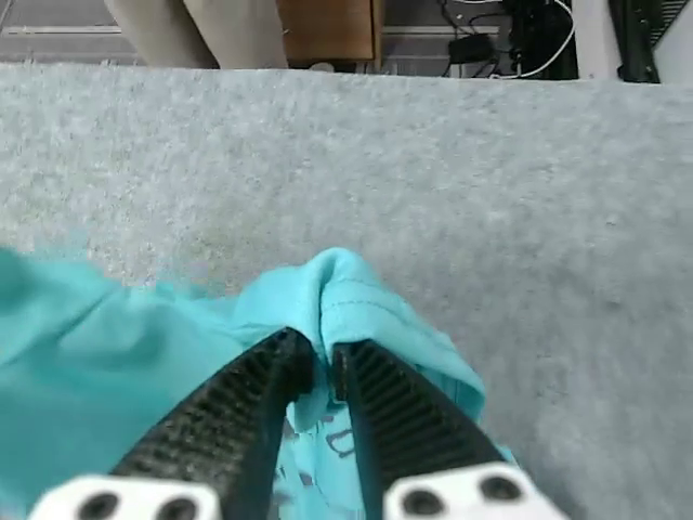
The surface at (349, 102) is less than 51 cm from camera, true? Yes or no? Yes
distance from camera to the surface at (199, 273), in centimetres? 34.0 cm from the camera.
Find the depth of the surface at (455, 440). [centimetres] About 9.3 cm.
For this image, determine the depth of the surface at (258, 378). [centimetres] Close to 11.1 cm.
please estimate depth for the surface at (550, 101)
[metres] The depth is 0.325 m.
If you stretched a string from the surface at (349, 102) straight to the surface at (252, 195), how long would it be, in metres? Best guess: 0.096 m.
